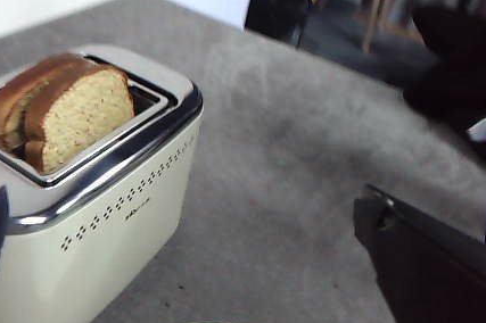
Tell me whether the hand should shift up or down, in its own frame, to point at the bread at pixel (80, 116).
down
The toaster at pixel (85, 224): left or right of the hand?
left
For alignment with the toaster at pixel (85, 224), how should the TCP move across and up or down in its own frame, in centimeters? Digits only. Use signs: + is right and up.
-7.0, -14.0
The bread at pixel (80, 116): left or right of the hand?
left
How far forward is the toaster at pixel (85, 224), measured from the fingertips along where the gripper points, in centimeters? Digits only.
19.7
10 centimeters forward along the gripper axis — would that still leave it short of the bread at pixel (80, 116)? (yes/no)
Yes
